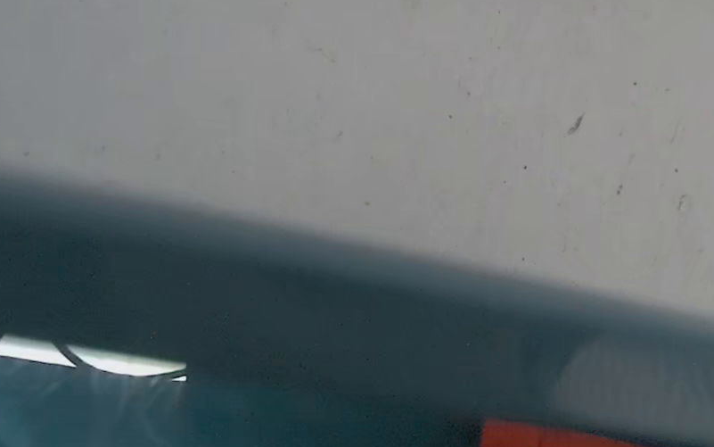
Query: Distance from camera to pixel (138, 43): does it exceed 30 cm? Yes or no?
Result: no
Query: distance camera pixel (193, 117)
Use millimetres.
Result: 159 mm
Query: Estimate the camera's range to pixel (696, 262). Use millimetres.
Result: 142 mm
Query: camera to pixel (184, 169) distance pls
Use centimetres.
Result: 15.8 cm
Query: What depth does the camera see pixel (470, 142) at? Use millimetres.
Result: 151 mm
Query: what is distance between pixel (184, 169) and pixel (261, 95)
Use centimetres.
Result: 2.6 cm
